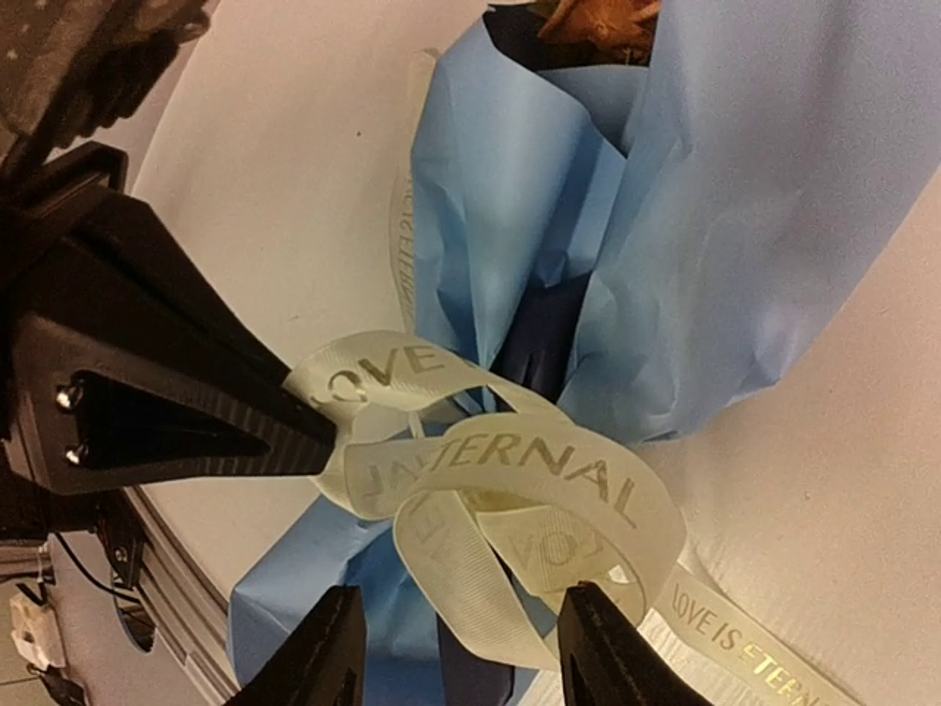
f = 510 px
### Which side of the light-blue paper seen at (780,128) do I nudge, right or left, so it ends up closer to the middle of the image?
right

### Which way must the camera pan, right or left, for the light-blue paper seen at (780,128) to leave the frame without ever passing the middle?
left

